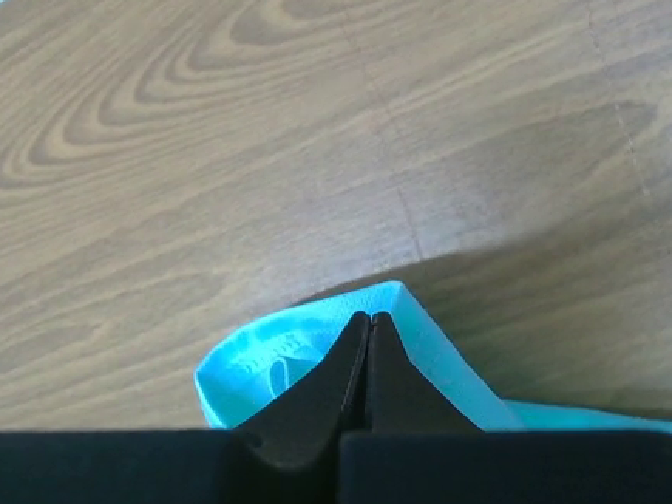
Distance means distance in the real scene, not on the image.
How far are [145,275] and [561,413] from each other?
16.0 cm

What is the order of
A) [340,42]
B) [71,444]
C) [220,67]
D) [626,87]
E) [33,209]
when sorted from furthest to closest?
[33,209] > [220,67] > [340,42] > [626,87] > [71,444]

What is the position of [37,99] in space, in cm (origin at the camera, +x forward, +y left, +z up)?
(25.6, 12.0, 6.2)

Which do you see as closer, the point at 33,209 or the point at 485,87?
the point at 485,87

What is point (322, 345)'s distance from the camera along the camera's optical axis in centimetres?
19.1

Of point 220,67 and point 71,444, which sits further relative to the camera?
point 220,67

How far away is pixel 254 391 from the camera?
20.3cm

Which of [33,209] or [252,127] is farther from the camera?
[33,209]

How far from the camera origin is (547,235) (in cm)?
17.4

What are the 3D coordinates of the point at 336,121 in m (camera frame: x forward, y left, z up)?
(0.199, 0.000, 0.043)

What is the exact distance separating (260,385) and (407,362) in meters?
0.10

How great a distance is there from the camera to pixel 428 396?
0.09 meters

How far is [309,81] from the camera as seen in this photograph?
20.2 centimetres

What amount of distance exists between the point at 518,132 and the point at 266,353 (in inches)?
4.13

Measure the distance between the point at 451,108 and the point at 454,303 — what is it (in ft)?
0.20

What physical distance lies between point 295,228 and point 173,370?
7.9 centimetres

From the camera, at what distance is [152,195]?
0.24 metres

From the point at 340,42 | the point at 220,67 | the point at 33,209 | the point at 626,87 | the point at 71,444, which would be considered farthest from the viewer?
the point at 33,209

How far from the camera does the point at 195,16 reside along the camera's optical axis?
0.22 meters

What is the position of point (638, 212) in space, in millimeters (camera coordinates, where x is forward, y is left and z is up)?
(162, -85, 11)

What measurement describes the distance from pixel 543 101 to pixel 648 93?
2.8 centimetres

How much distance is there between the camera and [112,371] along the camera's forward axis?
256 millimetres

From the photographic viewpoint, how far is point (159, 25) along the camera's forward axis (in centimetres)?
22.5
